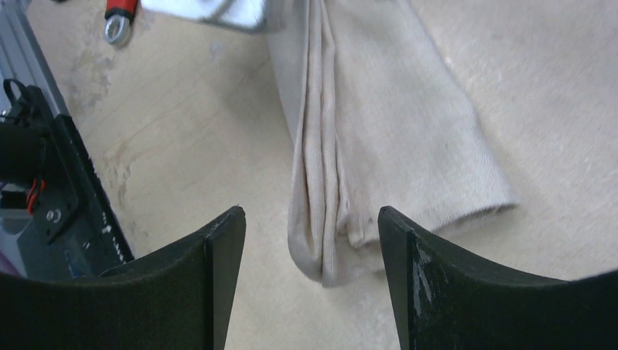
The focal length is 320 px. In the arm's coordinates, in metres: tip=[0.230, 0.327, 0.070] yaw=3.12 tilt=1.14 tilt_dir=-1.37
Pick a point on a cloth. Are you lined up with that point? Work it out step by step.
Cloth: pixel (391, 149)
Going straight down, the gripper lands at: (323, 214)
Error right in the image: about 0.028 m
Error up in the image: about 0.041 m
Image right, in the arm's axes = (cos(yaw), sin(yaw)) = (cos(3.12), sin(3.12)) = (-1.000, 0.022)
Image up, in the arm's axes = (-sin(yaw), cos(yaw)) = (-0.022, -1.000)
Move = error right * image right + error up * image up = 0.028 * (-1.000, 0.022) + 0.041 * (-0.022, -1.000) = (-0.029, -0.040) m
New position = tip + move = (0.230, 0.327) + (-0.029, -0.040) = (0.201, 0.287) m
Length of the move = sqrt((-0.029)^2 + (-0.040)^2) = 0.049 m
Lined up (within 0.02 m)? 0.049 >= 0.02, so no
